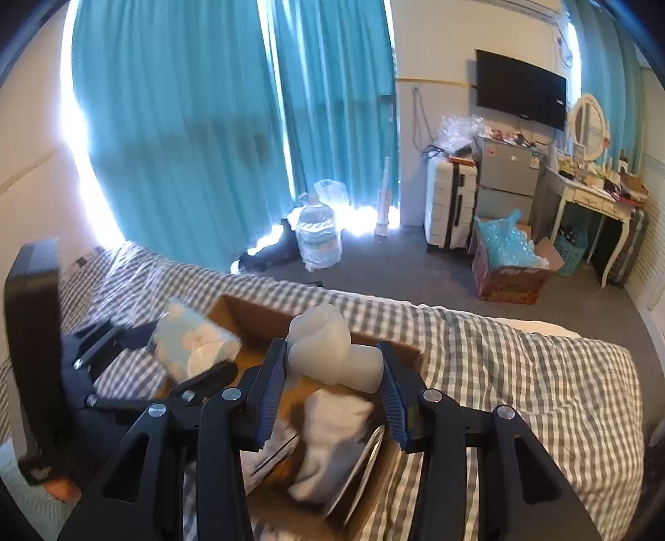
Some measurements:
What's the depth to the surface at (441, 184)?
Around 131.2 cm
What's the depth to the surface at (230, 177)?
Around 140.9 cm
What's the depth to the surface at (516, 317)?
Around 113.1 cm
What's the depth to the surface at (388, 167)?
Around 177.6 cm
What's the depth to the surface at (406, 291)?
Around 141.6 cm
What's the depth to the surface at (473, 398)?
Around 26.1 cm
